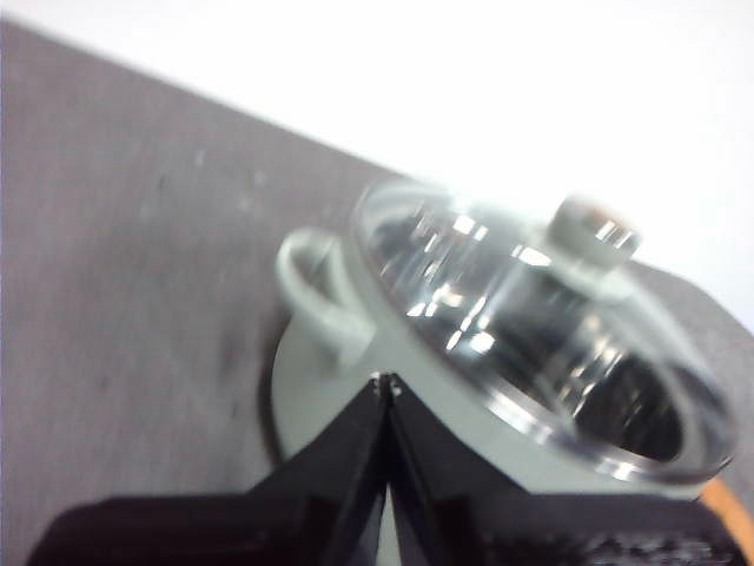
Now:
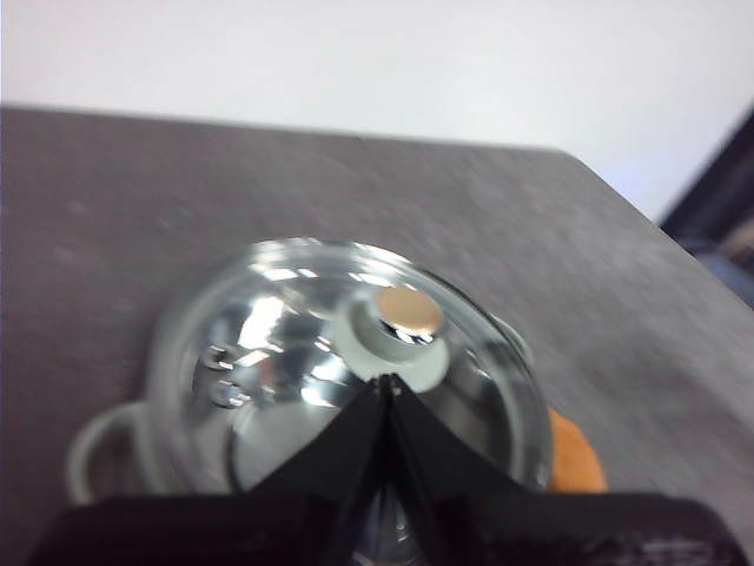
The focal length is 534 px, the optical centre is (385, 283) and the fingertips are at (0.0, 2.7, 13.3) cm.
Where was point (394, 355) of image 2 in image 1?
[588, 254]
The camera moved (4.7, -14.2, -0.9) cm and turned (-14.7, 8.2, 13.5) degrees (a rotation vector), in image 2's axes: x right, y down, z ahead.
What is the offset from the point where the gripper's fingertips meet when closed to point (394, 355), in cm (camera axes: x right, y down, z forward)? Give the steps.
Match in image 1: (588, 254)
Lens distortion: small
With the camera's turn undone = (588, 254) rotated by (14.7, -8.2, -13.5) degrees = (485, 77)
Disparity in y = 77 - 355 = -278 px
Pixels from centre = 77 - 283 = -206 px
Depth = (focal length × move down - pixels from centre × move ahead) / disparity = (534 × (-14.2) - (-206) × (-0.9)) / (-278) = (-7582.8 - 185.4) / (-278) = -7768.2 / (-278) = 27.9 cm
Right of the camera = (x - centre x) × depth / focal length = (394 - 385) × 27.9 / 534 = 0.5 cm
Down from the camera = (y - centre y) × depth / focal length = (355 - 283) × 27.9 / 534 = 3.8 cm
Offset = (right, down, depth) - fingertips = (0.5, 3.8, 27.9) - (0.0, 2.7, 13.3) = (0.5, 1.1, 14.6) cm
Would closing now pinch that exact spot? no
